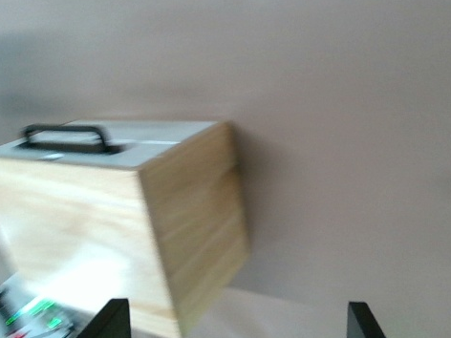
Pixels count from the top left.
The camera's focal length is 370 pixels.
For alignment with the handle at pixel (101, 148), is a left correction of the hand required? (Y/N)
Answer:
Y
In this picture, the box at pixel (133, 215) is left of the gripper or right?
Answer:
Left
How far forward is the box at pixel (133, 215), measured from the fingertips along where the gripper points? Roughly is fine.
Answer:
28 cm
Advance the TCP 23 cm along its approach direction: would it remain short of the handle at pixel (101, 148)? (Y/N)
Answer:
Y
